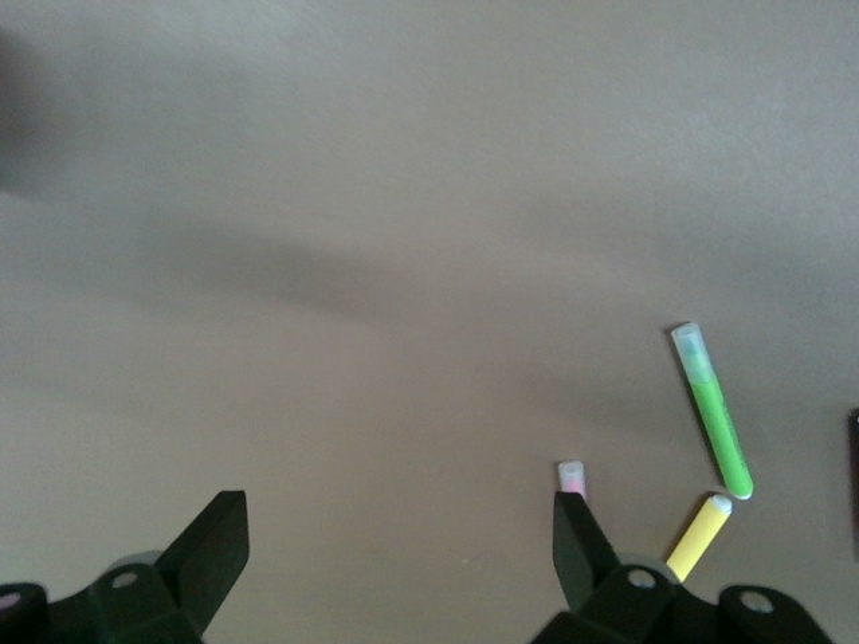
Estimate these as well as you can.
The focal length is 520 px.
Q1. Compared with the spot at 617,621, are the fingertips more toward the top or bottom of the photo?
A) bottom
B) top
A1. B

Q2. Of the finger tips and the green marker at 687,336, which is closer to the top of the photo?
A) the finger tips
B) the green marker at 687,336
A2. B

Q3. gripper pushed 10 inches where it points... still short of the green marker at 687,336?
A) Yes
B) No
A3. B

